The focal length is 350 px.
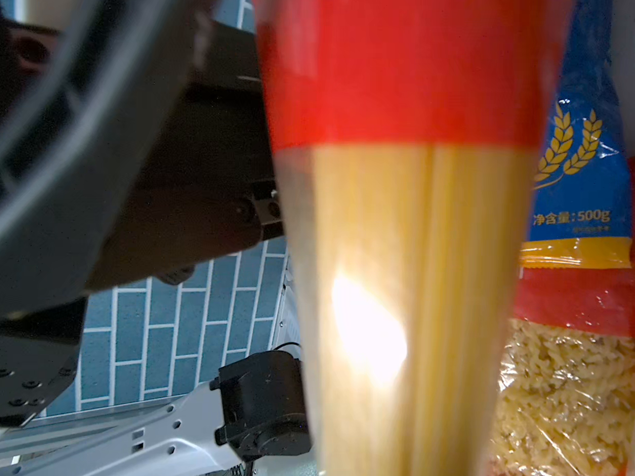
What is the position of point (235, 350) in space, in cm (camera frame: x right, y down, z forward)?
(-14.8, 20.3, 70.9)

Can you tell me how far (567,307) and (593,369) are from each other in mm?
31

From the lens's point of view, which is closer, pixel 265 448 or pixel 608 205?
pixel 608 205

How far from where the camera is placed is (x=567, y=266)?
0.499 feet

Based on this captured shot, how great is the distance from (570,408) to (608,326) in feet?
0.15

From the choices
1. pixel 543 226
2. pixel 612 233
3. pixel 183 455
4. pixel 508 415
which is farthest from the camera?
pixel 183 455

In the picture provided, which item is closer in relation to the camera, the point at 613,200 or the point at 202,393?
the point at 613,200

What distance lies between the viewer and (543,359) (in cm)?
16.9

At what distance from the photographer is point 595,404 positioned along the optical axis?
5.85 inches

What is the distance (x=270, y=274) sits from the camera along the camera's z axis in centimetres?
66.5

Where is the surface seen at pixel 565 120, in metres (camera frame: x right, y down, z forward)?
(0.127, -0.057, 0.158)

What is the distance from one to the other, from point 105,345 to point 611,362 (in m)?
0.68

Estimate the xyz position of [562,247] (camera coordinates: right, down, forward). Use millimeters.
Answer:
(121, 4, 151)

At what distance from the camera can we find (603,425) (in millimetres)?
145

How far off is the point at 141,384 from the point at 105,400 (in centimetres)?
5.3

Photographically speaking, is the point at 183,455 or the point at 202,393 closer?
the point at 183,455

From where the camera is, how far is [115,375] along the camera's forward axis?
65.2 cm

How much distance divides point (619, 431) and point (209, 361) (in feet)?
2.19

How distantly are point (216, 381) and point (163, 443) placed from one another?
0.176 ft

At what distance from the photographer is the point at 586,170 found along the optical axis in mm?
148

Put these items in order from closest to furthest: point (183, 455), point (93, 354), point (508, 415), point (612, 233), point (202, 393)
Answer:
point (612, 233)
point (508, 415)
point (183, 455)
point (202, 393)
point (93, 354)

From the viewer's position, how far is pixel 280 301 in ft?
2.27

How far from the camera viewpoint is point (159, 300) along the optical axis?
62.1 cm
